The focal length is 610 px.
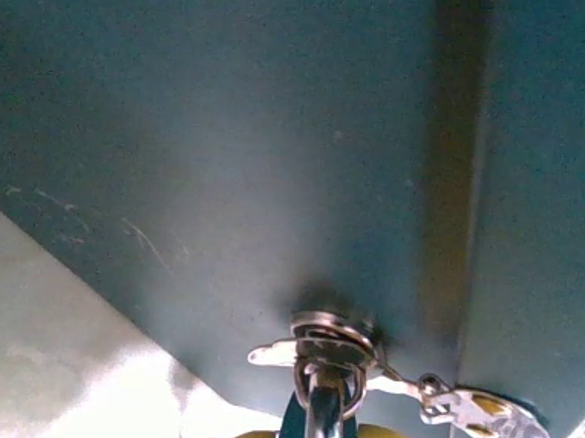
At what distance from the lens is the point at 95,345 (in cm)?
10.3

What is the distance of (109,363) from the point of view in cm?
10.7

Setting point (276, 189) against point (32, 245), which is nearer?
point (276, 189)

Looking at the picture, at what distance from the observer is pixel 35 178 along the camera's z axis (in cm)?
6.8

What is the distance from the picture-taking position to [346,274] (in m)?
0.069

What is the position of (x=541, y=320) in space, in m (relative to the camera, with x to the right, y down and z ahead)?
(0.027, 0.011, 0.064)

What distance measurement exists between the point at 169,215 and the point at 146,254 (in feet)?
0.045

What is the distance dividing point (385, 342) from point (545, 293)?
0.090ft

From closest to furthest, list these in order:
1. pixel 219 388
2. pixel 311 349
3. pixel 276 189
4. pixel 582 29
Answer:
pixel 582 29
pixel 276 189
pixel 311 349
pixel 219 388

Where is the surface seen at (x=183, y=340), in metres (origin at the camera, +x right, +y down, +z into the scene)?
(-0.020, 0.022, 0.111)

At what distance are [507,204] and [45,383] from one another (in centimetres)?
7.7

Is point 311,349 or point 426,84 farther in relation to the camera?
point 311,349

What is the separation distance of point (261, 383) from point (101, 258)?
53 mm

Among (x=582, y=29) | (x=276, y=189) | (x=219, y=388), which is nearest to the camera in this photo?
(x=582, y=29)

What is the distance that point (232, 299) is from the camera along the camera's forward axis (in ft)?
0.279

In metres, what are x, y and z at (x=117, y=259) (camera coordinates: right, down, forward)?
(-0.024, 0.006, 0.083)

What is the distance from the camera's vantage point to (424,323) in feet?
0.241

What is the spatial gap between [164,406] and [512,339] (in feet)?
0.273

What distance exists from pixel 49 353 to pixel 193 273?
0.101 ft

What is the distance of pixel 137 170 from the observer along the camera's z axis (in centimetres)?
6.1

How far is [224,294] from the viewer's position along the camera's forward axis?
0.084 m

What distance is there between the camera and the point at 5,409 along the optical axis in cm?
8.7

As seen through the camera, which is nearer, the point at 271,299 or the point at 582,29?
the point at 582,29
